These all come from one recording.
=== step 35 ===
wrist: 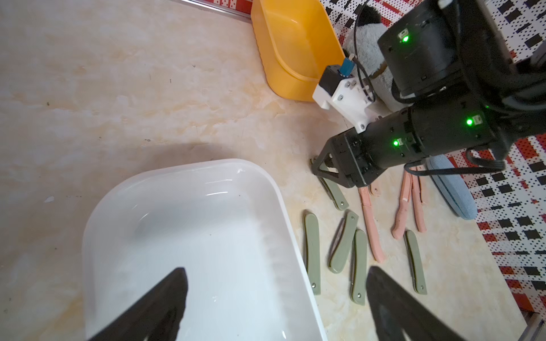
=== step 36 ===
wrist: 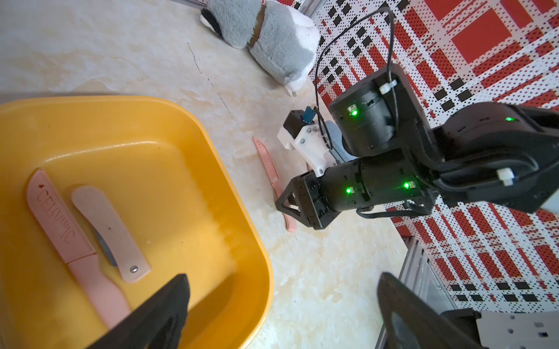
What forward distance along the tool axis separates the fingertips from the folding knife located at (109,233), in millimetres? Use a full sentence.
In the pointing direction, the distance still to close between the jaws and the folding knife located at (109,233) is 80 millimetres.

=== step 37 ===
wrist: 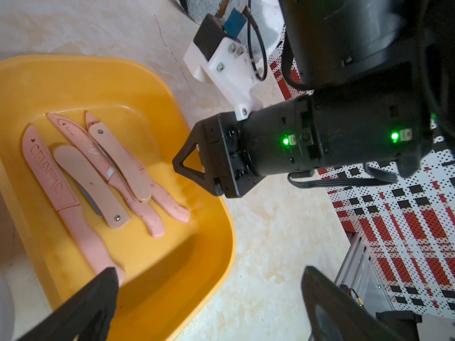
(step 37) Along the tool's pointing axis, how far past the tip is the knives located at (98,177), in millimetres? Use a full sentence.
Counting only the direction the gripper points, the knives located at (98,177) are ahead of the jaw tips by 121 millimetres.

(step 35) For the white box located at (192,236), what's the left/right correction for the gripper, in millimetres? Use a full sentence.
Lining my fingers up with the white box located at (192,236) takes a sideways move of 94 millimetres to the left.

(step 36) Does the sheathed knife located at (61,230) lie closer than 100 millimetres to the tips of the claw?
No.

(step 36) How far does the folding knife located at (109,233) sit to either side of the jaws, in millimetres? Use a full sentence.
For the fingers to line up with the folding knife located at (109,233), the hand should shift 164 millimetres to the left.

